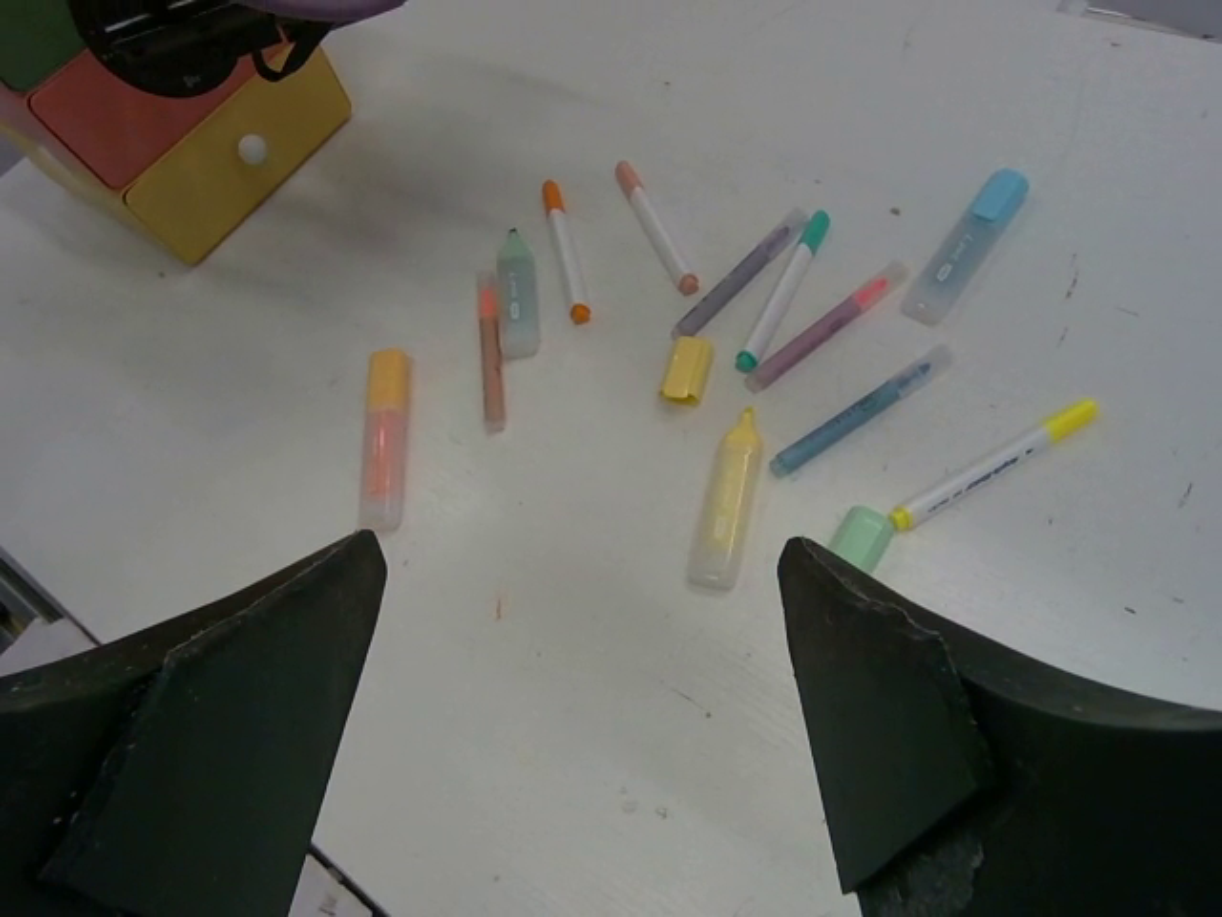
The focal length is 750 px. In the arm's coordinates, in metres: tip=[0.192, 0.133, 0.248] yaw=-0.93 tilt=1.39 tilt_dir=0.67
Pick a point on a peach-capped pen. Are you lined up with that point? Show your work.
Peach-capped pen: pixel (631, 182)
Spot straight below the gripper: (688, 740)
Offset right in the picture ≈ -0.023 m
Offset up in the picture ≈ 0.363 m
Picture right, in the arm's axes = (cos(yaw), sin(yaw)) = (cos(-0.93), sin(-0.93)) = (0.598, -0.802)
Picture up, in the arm's axes = (-sin(yaw), cos(yaw)) = (0.802, 0.598)
Move = offset right * picture right + offset up * picture up = -0.023 * (0.598, -0.802) + 0.363 * (0.802, 0.598) = (0.277, 0.236) m
New position = tip + move = (0.192, 0.133) + (0.277, 0.236) = (0.469, 0.369) m
Length of the move = sqrt(0.277^2 + 0.236^2) = 0.364 m
Lined up (within 0.02 m)? 0.364 >= 0.02, so no
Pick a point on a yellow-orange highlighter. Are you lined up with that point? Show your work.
Yellow-orange highlighter: pixel (384, 463)
Spot straight below the gripper: (688, 740)
Offset right in the picture ≈ -0.171 m
Offset up in the picture ≈ 0.157 m
Picture right, in the arm's axes = (cos(yaw), sin(yaw)) = (cos(-0.93), sin(-0.93)) = (0.598, -0.802)
Picture up, in the arm's axes = (-sin(yaw), cos(yaw)) = (0.802, 0.598)
Move = offset right * picture right + offset up * picture up = -0.171 * (0.598, -0.802) + 0.157 * (0.802, 0.598) = (0.024, 0.231) m
New position = tip + move = (0.192, 0.133) + (0.024, 0.231) = (0.216, 0.364) m
Length of the move = sqrt(0.024^2 + 0.231^2) = 0.232 m
Lined up (within 0.02 m)? 0.232 >= 0.02, so no
